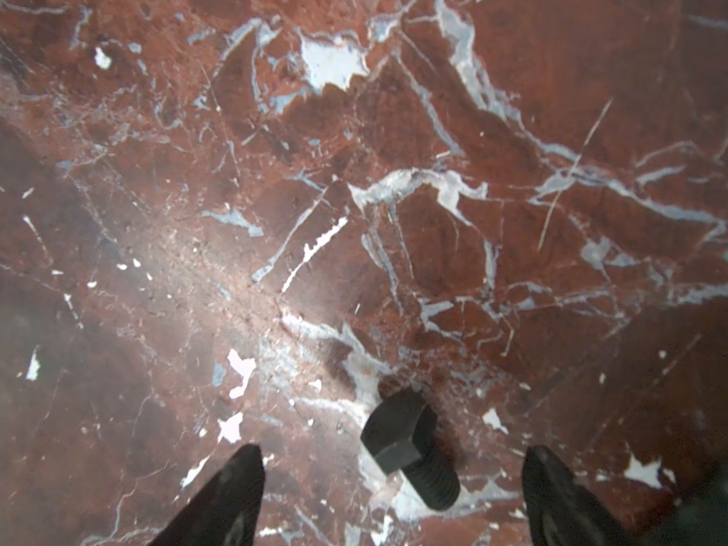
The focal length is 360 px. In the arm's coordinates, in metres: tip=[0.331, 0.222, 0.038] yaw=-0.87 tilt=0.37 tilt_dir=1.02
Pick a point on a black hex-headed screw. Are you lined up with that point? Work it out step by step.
Black hex-headed screw: pixel (396, 436)
Where the gripper would land: (395, 442)
Gap right in the picture ~ -0.001 m
Gap up in the picture ~ 0.001 m
Picture right, in the arm's axes = (cos(yaw), sin(yaw)) = (cos(-0.87), sin(-0.87)) = (0.645, -0.764)
Picture up, in the arm's axes = (-sin(yaw), cos(yaw)) = (0.764, 0.645)
Move = gap right * picture right + gap up * picture up = -0.001 * (0.645, -0.764) + 0.001 * (0.764, 0.645) = (0.000, 0.001) m
New position = tip + move = (0.331, 0.222) + (0.000, 0.001) = (0.331, 0.223) m
Length of the move = sqrt(0.000**2 + 0.001**2) = 0.001 m
Lined up (within 0.02 m)? 0.001 < 0.02, so yes
